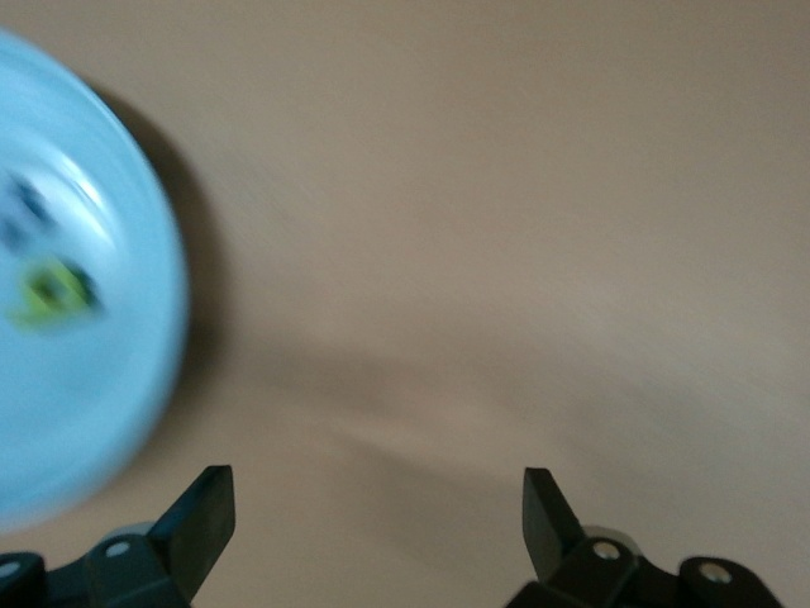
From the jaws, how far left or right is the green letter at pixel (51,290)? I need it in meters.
left: 0.143

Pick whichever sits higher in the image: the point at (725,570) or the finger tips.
The finger tips

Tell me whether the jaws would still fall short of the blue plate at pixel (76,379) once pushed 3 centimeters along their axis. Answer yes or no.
Yes

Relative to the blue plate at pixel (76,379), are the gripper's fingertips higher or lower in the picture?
Lower

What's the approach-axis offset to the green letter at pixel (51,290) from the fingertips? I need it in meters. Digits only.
0.050

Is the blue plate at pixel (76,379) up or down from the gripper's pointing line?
up

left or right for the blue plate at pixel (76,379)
left

